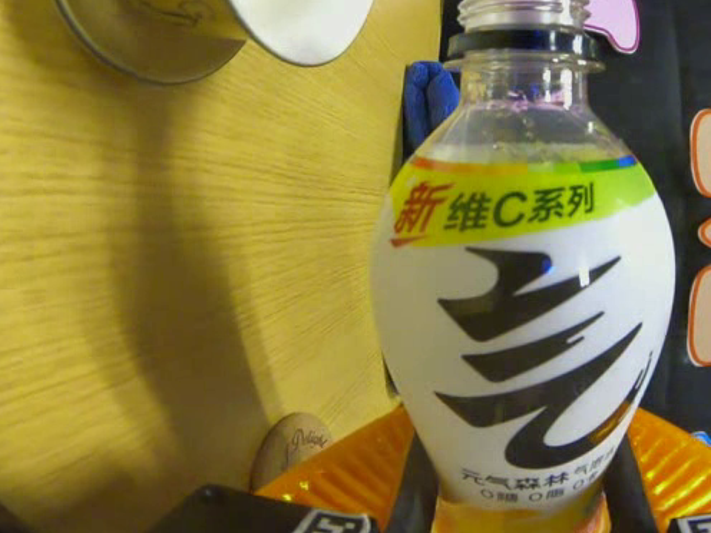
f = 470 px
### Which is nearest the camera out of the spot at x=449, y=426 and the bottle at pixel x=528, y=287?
The bottle at pixel x=528, y=287, by the look of it.

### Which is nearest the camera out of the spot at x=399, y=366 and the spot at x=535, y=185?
The spot at x=535, y=185, by the look of it.

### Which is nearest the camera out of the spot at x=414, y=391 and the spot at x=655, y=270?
The spot at x=655, y=270, by the look of it.

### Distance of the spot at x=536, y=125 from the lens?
About 3.0 inches from the camera.

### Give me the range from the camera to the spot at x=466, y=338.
It's 3.0 inches away.

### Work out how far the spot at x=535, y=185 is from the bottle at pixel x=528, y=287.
About 0.7 inches.

